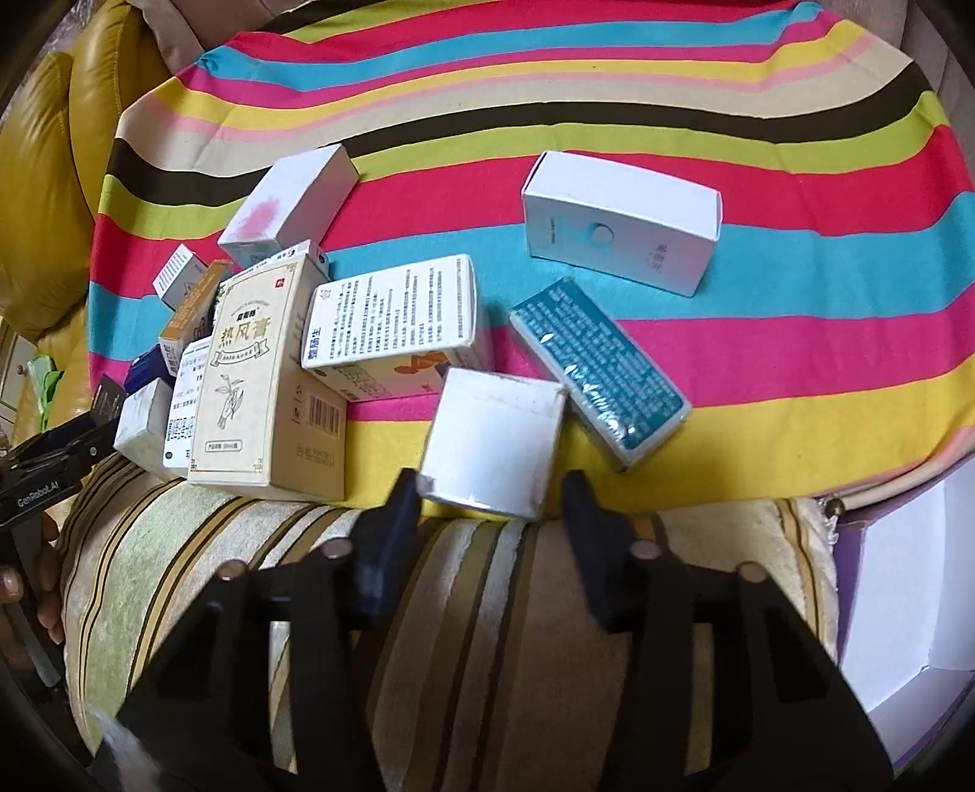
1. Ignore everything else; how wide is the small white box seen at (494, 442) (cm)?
3.9 centimeters
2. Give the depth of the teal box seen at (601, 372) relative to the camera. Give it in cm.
12.1 centimeters
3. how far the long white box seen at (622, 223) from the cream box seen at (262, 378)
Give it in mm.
149 millimeters
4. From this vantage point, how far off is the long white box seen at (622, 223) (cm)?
13.4 centimeters
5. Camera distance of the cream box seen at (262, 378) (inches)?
4.5 inches
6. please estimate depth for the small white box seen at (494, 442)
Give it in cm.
11.0 centimeters
